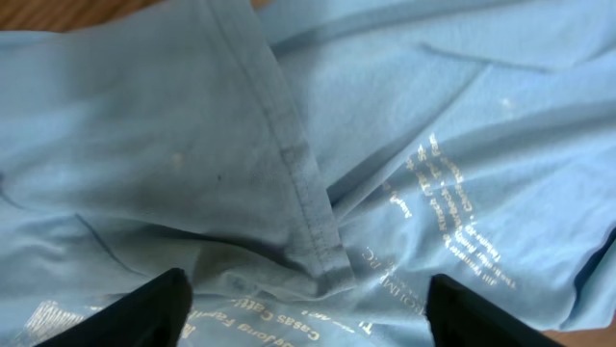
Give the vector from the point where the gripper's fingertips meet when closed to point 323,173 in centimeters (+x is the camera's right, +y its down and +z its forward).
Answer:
(0.9, -3.5, 8.2)

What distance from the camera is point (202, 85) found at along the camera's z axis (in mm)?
151

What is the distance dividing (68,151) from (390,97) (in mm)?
167

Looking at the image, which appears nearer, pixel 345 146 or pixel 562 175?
pixel 345 146

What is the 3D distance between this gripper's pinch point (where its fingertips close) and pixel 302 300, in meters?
0.125

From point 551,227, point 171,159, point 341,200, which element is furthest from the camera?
point 551,227

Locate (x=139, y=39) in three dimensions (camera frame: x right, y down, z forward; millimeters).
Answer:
(-78, -61, 141)

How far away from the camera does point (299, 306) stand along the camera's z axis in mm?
215

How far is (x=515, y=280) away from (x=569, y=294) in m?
0.055

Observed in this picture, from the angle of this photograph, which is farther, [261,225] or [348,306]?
[348,306]

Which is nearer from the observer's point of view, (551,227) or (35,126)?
(35,126)

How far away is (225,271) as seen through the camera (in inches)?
7.31

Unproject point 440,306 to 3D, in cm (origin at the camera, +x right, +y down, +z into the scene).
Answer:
(3.7, 3.7, 8.7)

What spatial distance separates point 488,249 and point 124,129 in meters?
0.235

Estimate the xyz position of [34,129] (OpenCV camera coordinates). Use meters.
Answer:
(-0.135, -0.022, 0.151)

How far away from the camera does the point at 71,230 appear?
0.573 feet

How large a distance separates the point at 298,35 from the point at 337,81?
29 millimetres

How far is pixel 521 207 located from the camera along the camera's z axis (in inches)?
7.95

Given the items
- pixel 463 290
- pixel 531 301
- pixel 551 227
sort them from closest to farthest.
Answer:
pixel 463 290
pixel 551 227
pixel 531 301

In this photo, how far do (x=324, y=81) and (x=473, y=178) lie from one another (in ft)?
0.358

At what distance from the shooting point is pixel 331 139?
0.556ft

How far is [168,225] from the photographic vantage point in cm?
18.0

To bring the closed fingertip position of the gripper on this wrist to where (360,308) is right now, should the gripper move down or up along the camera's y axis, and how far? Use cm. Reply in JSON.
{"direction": "down", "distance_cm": 6.2}

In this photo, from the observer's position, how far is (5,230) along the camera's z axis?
0.170m

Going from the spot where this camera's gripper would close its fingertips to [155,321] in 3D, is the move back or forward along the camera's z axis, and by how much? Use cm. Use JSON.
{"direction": "back", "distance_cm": 1.8}

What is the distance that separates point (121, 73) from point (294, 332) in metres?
0.195

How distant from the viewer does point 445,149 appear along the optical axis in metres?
0.179
